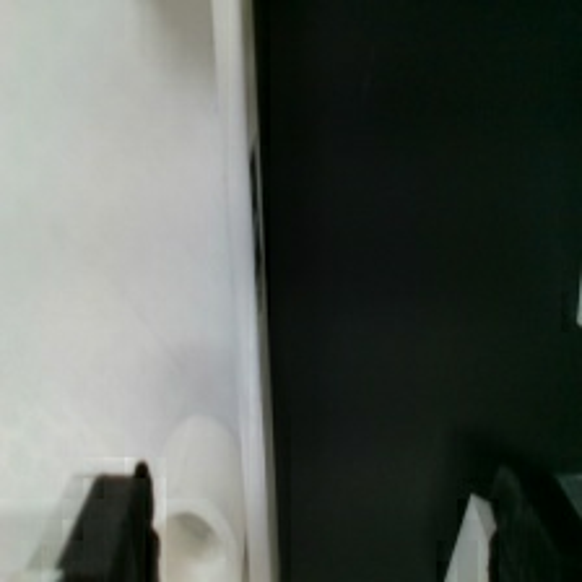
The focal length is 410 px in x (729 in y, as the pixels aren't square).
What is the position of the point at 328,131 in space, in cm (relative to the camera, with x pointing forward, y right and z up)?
(12.9, 1.1, 2.7)

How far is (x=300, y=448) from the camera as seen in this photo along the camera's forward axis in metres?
0.151

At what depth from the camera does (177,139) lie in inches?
4.97

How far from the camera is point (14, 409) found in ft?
0.476

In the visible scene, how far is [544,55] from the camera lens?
0.410 feet

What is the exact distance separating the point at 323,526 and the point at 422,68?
9.9 centimetres

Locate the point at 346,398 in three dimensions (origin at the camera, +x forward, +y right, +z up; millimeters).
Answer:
(147, 19, -23)

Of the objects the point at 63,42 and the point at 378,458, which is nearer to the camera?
the point at 63,42

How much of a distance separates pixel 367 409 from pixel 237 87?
82mm

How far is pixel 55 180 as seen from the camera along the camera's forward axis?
129 millimetres

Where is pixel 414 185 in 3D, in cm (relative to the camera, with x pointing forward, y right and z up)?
(13.2, 3.8, 1.8)

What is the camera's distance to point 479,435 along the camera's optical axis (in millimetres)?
150

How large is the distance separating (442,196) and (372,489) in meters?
0.066

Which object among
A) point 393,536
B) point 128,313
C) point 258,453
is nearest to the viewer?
point 258,453

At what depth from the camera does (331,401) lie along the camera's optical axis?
147mm

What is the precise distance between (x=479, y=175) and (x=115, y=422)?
13.2 centimetres

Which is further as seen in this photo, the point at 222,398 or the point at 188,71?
the point at 222,398

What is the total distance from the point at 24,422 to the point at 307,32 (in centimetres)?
12.4

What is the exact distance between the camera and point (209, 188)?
129 millimetres

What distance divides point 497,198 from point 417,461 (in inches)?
2.34

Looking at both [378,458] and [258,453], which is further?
[378,458]

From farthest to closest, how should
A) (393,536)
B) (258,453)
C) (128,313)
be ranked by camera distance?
(393,536), (128,313), (258,453)

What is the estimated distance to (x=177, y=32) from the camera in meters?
0.120
